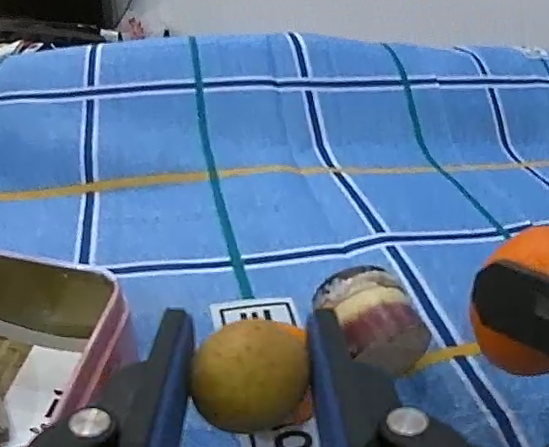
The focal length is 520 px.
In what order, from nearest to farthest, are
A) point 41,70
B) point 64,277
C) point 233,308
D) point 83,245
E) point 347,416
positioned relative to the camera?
point 347,416 → point 64,277 → point 233,308 → point 83,245 → point 41,70

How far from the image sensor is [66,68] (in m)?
0.343

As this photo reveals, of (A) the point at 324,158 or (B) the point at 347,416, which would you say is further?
(A) the point at 324,158

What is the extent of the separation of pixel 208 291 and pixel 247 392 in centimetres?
13.7

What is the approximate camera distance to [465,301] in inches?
9.06

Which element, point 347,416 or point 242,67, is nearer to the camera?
point 347,416

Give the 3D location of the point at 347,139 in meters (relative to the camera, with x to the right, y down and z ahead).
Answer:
(0.052, -0.059, 0.356)

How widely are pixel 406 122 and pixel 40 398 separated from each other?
0.302m

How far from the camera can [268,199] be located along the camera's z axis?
0.299 metres

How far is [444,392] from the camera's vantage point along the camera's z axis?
18.7 cm

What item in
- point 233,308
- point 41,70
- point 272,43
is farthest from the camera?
point 272,43

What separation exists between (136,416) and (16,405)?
4.86 inches

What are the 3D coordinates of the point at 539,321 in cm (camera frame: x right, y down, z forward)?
(6.2, 2.4, 10.8)

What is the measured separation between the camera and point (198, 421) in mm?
178

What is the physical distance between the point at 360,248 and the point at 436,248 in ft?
0.136

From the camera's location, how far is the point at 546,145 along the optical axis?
37.7 cm

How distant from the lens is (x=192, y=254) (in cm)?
25.9

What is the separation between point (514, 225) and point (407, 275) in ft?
0.308

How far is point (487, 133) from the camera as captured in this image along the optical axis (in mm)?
374

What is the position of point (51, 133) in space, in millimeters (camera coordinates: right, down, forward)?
(-147, -59, 315)

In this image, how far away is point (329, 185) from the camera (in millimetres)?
313

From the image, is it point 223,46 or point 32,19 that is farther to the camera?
point 32,19
